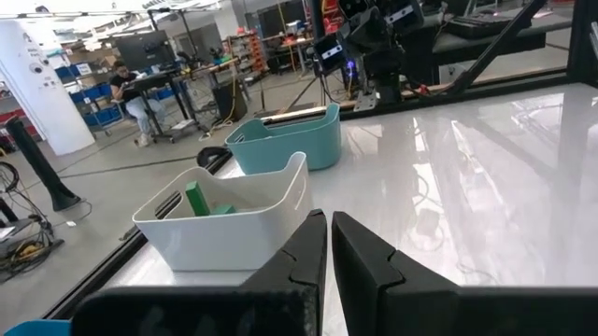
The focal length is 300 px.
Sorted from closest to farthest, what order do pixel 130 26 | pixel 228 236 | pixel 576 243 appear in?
pixel 576 243 < pixel 228 236 < pixel 130 26

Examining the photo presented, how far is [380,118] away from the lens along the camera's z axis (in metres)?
0.622

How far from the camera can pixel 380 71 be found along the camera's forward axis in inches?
26.61

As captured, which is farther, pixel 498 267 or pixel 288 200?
pixel 288 200

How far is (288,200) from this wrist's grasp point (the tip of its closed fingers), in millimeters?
228

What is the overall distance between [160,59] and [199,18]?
1039mm

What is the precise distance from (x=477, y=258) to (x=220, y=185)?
36.1 centimetres

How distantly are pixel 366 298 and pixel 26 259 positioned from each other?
3442 mm

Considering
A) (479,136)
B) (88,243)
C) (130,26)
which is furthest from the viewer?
(130,26)

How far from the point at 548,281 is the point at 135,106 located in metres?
4.725

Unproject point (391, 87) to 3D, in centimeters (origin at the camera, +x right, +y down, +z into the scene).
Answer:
(19.8, -18.6, 67.2)

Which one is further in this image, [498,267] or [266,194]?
[266,194]

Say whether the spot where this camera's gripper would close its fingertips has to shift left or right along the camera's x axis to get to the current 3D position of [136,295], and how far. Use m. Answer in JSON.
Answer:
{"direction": "left", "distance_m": 0.029}

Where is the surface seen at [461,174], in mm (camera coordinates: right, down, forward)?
(202, 4, 382)

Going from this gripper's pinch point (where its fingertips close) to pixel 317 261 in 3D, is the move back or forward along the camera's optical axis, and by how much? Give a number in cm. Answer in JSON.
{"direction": "back", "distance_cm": 4.2}

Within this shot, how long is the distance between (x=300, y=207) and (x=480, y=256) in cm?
19.5

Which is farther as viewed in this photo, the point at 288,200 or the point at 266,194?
the point at 266,194

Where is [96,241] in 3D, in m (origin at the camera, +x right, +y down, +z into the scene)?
(-1.670, 0.574, 2.437)

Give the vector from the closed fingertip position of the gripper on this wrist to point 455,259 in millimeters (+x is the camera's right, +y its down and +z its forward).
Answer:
(134, 65, 172)

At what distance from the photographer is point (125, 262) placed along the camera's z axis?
0.438 metres

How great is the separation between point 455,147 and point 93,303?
1.561 ft

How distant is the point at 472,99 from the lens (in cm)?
57.6

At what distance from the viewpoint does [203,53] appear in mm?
4732

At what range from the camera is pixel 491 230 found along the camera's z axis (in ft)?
0.975

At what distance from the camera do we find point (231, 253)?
356 mm

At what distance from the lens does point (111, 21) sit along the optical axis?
4.451m

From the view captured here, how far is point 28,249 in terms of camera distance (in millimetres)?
2656
